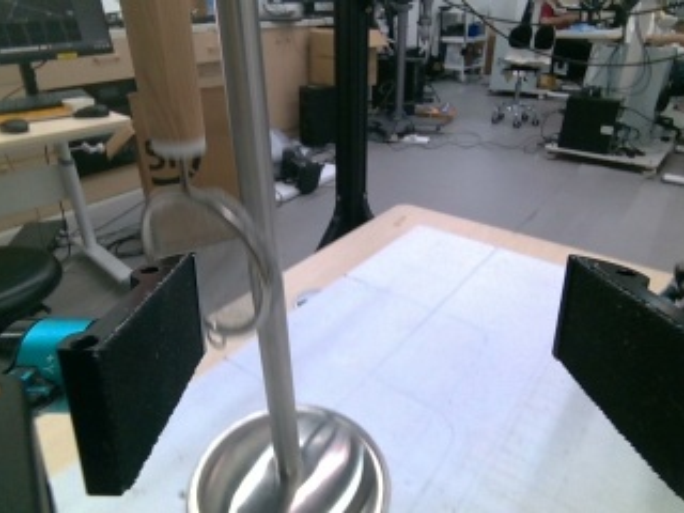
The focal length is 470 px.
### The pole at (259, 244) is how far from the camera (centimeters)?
23.6cm

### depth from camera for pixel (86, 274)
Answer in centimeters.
182.0cm

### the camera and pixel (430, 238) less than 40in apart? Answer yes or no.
yes

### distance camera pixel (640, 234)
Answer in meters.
2.169m

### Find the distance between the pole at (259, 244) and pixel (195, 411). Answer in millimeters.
245mm

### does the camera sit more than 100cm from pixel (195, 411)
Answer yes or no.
no

